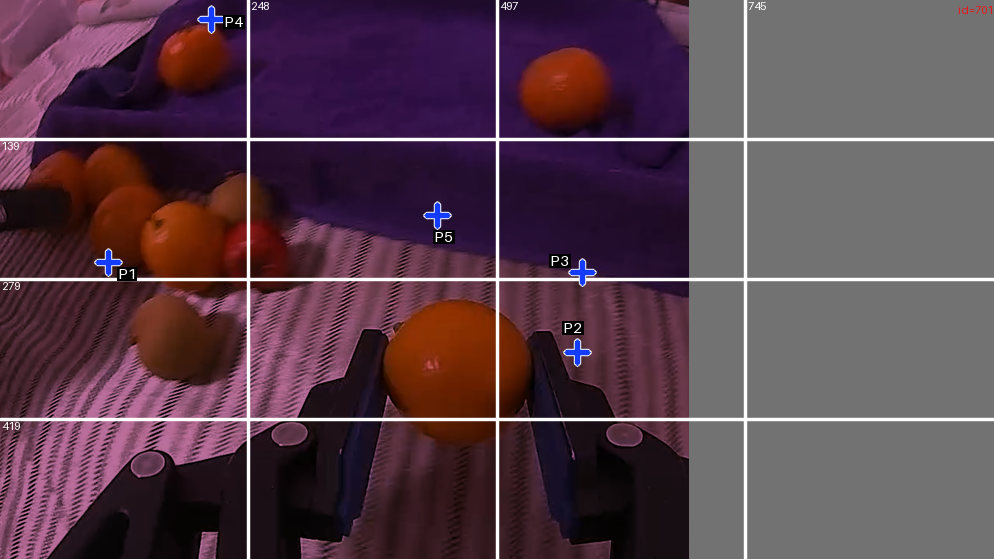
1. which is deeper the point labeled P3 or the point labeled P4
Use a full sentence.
Looking at the point labeled P3 and the point labeled P4, the one further back is the point labeled P4.
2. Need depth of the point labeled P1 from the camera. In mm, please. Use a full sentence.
In this image, the depth of the point labeled P1 is roughly 181 mm.
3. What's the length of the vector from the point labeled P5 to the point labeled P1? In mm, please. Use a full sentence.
The 3D distance between the point labeled P5 and the point labeled P1 comes to 134 mm.
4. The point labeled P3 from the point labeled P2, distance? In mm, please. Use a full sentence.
The point labeled P3 and the point labeled P2 sit about 34 mm from each other.
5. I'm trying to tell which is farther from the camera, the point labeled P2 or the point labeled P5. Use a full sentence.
Between the point labeled P2 and the point labeled P5, the one lying at greater depth is the point labeled P5.
